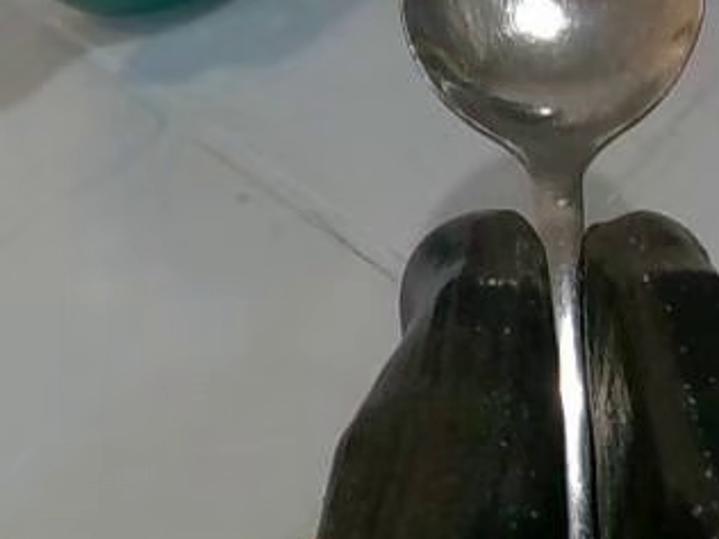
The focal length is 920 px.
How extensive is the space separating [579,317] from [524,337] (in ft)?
0.06

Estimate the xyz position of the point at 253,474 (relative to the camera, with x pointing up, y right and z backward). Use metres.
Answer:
(-0.029, -0.015, -0.137)

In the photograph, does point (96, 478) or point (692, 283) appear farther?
point (96, 478)

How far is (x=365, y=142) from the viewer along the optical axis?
0.639 ft

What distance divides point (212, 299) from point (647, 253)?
101mm

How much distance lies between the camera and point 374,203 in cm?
17.7

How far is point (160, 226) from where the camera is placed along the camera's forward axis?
0.19m

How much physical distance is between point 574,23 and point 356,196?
7.8cm

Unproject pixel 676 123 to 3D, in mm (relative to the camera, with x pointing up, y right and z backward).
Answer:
(28, 62, -174)

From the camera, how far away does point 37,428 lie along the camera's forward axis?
157mm

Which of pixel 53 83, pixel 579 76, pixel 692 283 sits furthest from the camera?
pixel 53 83

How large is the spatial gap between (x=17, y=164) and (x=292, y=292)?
0.10 meters

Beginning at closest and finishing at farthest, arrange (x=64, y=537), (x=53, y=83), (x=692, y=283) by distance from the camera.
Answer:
(x=692, y=283)
(x=64, y=537)
(x=53, y=83)

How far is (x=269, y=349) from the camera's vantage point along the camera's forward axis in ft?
0.51

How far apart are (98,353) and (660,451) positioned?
0.407ft

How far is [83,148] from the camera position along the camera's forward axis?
22.7 centimetres

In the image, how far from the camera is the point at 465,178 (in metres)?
0.18

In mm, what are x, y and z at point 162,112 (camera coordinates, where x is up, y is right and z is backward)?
(38, -47, -231)

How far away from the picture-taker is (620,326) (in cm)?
7.2

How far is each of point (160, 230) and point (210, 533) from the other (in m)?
0.08

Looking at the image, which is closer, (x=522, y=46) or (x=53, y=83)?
(x=522, y=46)

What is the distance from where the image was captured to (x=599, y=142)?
112 mm

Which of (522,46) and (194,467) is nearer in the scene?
(522,46)
